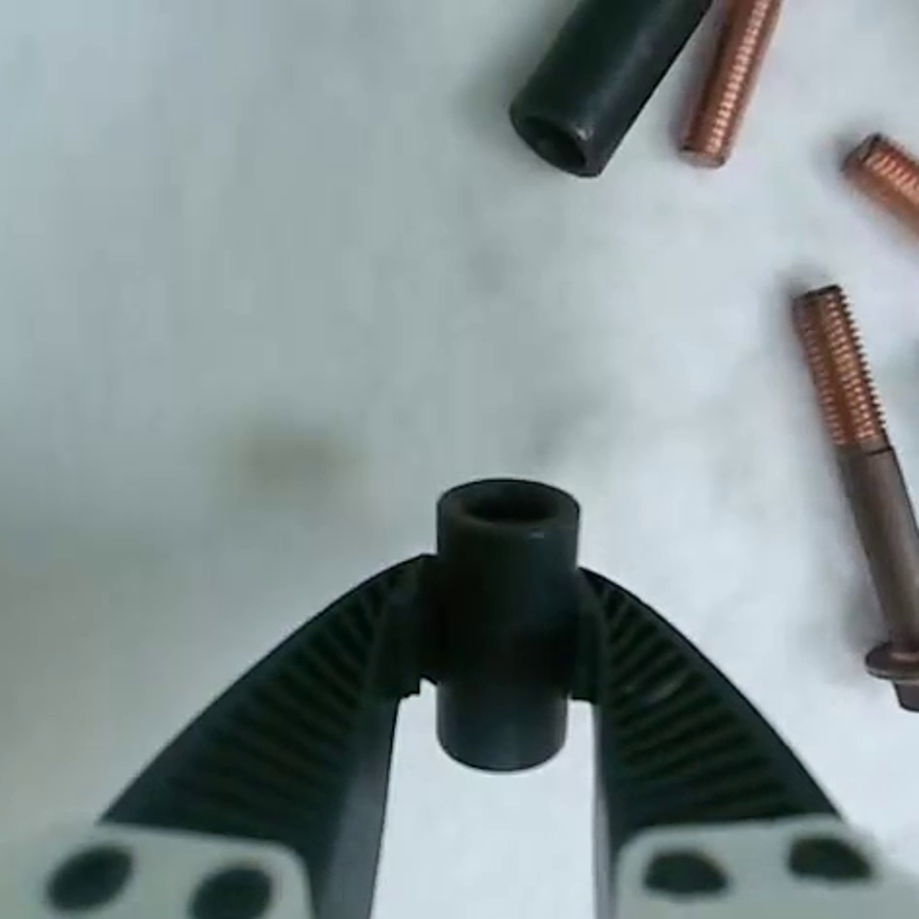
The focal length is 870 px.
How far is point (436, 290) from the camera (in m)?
0.148
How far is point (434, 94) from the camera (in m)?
0.147
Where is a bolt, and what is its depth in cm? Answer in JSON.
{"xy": [877, 486], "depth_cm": 15.4}
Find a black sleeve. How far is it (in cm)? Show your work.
Pixel: (508, 642)
Opposite edges: (500, 772), (511, 479)
Size in pixels = √((511 - 500)² + (772 - 479)²) = 293 px
Actual size ≈ 4.2 cm
Depth = focal length · actual size / size in pixels = 870 · 4.2 / 293 = 12.5 cm
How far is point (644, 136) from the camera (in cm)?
15.3
